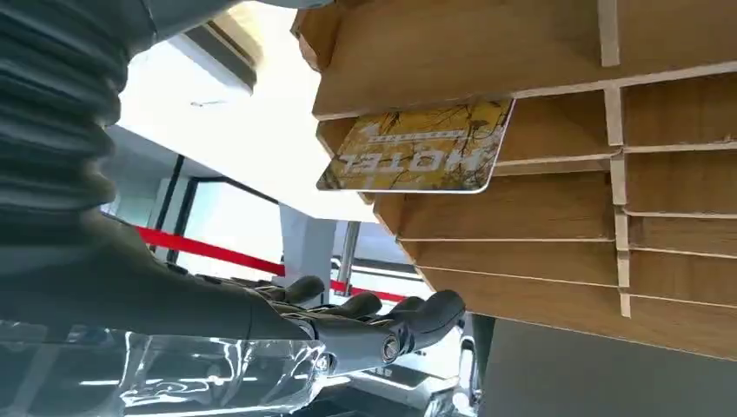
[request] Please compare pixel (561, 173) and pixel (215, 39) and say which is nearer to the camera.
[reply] pixel (561, 173)
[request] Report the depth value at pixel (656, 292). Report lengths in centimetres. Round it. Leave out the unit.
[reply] 15
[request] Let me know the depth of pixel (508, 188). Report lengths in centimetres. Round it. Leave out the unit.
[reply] 18
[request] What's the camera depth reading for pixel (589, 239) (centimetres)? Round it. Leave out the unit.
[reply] 15
